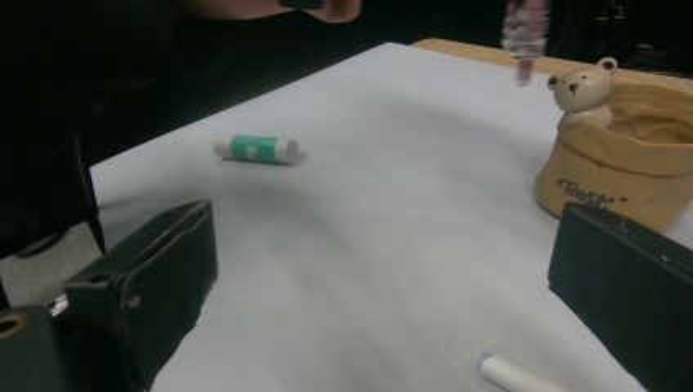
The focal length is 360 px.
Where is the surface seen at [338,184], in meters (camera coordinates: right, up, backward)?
(-0.006, 0.011, -0.329)

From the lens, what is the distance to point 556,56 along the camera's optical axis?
1380 mm

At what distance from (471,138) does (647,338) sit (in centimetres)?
30.3

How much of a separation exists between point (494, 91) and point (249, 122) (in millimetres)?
306

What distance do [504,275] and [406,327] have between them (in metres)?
0.071

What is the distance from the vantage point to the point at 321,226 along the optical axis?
0.945ft

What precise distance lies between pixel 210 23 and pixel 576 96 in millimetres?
213

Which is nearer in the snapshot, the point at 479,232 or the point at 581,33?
the point at 479,232

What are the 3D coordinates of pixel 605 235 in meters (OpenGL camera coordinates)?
(0.054, -0.008, -0.073)

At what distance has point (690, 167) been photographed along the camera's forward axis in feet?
0.586

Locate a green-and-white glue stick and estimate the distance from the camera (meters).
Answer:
(255, 149), 0.367 meters

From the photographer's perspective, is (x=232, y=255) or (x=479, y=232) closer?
(x=479, y=232)

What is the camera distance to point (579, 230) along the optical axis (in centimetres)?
7.9

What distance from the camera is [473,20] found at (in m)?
1.487

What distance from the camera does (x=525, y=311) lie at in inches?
7.94

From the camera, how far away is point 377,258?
0.826 ft

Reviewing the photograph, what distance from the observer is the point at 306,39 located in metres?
1.016

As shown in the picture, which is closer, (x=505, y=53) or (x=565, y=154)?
(x=565, y=154)
